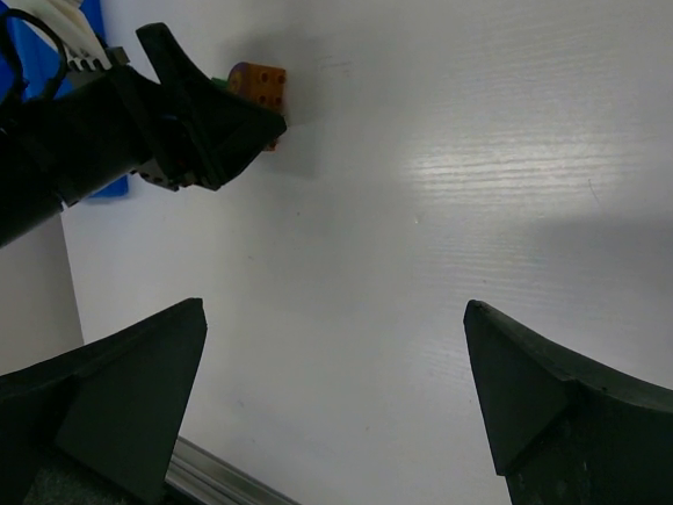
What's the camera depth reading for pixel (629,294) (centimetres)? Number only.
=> 22
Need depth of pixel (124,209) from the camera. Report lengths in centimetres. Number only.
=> 55
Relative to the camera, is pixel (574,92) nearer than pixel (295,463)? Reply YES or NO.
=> YES
